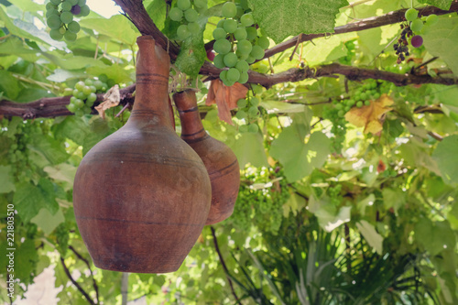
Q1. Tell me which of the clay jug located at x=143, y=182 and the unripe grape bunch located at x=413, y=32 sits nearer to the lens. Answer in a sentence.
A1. In this photo, of the clay jug located at x=143, y=182 and the unripe grape bunch located at x=413, y=32, the one closer to the camera is the clay jug.

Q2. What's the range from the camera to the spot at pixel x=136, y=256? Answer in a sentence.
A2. The range from the camera to the spot at pixel x=136, y=256 is 68.4 cm.

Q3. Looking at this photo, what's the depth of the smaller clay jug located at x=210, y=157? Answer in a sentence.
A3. The smaller clay jug located at x=210, y=157 lies at roughly 84.2 cm from the camera.

